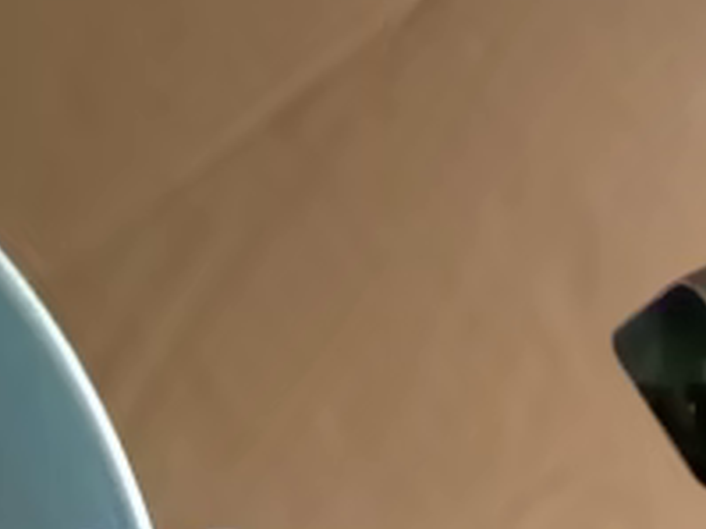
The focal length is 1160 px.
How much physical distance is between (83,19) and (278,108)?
12.9 cm

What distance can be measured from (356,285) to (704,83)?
24.4 centimetres

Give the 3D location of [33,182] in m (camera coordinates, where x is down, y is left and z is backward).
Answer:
(-0.049, 0.194, -0.678)

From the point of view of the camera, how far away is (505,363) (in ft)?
2.46

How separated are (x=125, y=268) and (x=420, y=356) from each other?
0.19m

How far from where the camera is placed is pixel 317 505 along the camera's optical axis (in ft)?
2.45

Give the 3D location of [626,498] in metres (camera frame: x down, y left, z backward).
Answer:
(0.147, -0.168, -0.778)

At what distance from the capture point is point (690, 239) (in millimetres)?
754

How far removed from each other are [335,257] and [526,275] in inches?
4.70

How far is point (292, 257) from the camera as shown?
0.71 m

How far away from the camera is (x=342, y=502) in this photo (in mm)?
749

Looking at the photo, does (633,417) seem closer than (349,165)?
No

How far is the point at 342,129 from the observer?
704mm

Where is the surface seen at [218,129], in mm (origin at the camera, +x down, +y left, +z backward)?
(-81, 83, -691)

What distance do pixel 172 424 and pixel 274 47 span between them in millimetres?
242

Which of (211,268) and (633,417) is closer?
(211,268)

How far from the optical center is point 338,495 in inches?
29.45

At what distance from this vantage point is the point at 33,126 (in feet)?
2.20

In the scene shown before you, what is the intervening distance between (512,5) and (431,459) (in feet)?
0.94

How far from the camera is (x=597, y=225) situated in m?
0.74
